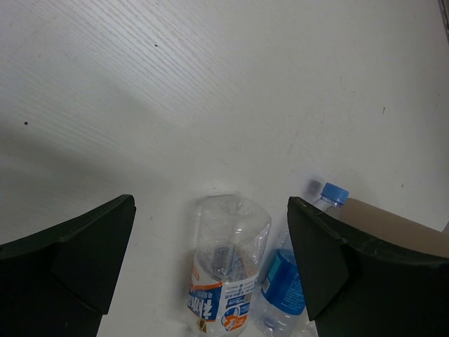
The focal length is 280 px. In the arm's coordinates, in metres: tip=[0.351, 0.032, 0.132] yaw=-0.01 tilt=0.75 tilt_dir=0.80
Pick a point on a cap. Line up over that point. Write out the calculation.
Cap: pixel (332, 192)
Going straight down, the gripper lands at: (140, 148)
Error right in the image ≈ 0.235 m
Error up in the image ≈ -0.087 m
Image right, in the arm's axes = (cos(yaw), sin(yaw)) = (cos(-0.01), sin(-0.01)) = (1.000, -0.010)
Image up, in the arm's axes = (-sin(yaw), cos(yaw)) = (0.010, 1.000)
Move = error right × image right + error up × image up = 0.235 × (1.000, -0.010) + (-0.087) × (0.010, 1.000) = (0.234, -0.089) m
Target = tip + move = (0.351, 0.032) + (0.234, -0.089) = (0.585, -0.057) m
Distance to move = √(0.234² + (-0.089)²) = 0.250 m
Lined up before the move (within 0.02 m)? 0.250 ≥ 0.02, so no
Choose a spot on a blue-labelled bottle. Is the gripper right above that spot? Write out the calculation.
Blue-labelled bottle: pixel (279, 305)
Going straight down, the gripper lands at: (140, 148)
Error right in the image ≈ 0.147 m
Error up in the image ≈ -0.228 m
Image right, in the arm's axes = (cos(yaw), sin(yaw)) = (cos(-0.01), sin(-0.01)) = (1.000, -0.010)
Image up, in the arm's axes = (-sin(yaw), cos(yaw)) = (0.010, 1.000)
Move = error right × image right + error up × image up = 0.147 × (1.000, -0.010) + (-0.228) × (0.010, 1.000) = (0.145, -0.229) m
Target = tip + move = (0.351, 0.032) + (0.145, -0.229) = (0.496, -0.197) m
Distance to move = √(0.145² + (-0.229)²) = 0.271 m
Lined up (within 0.02 m)? 0.271 ≥ 0.02, so no
